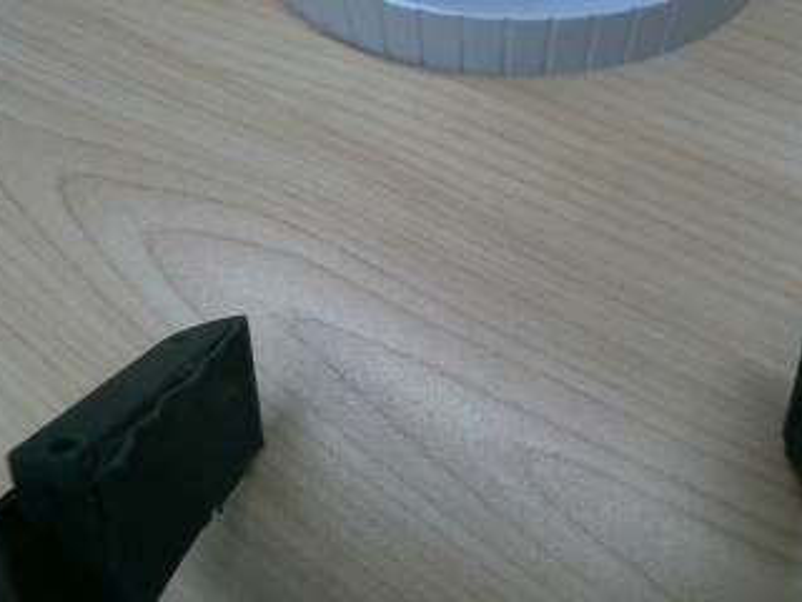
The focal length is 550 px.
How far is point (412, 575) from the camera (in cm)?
8.4
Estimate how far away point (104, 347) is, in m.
0.10
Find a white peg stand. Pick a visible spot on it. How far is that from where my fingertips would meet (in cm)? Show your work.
Where the fingertips would meet: pixel (515, 342), depth ≈ 11.2 cm
White peg stand: pixel (479, 36), depth ≈ 12.5 cm
Ahead = object depth − fingertip depth = 12.5 − 11.2 = 1.3 cm
Right of the fingertips ≈ -0.7 cm
Down from the fingertips ≈ -7.0 cm
Distance = √(ahead² + right² + down²) = √(1.3² + (-0.7)² + (-7.0)²) = 7.2 cm
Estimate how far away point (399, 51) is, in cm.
13.4
